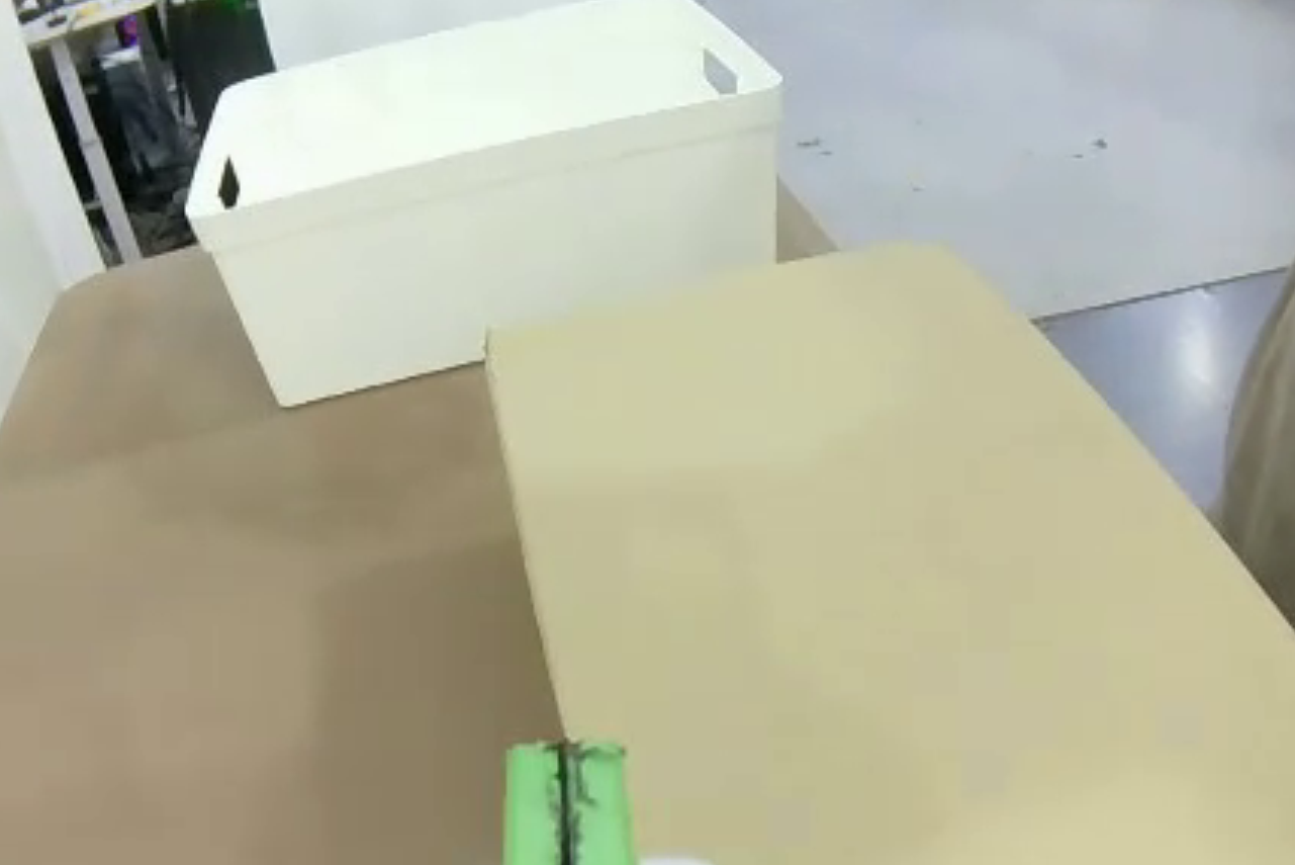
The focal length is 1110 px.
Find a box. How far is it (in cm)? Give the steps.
Position in the image: (401, 198)
Edge pixels: (214, 257), (776, 116)
Size in pixels = sqrt((776 - 214)**2 + (257 - 116)**2) = 579 px
True size ~ 33.1 cm
Depth = focal length * true size / size in pixels = 1110 * 33.1 / 579 = 63.5 cm
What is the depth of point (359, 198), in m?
0.593
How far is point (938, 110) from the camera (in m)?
3.183
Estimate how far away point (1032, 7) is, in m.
3.920
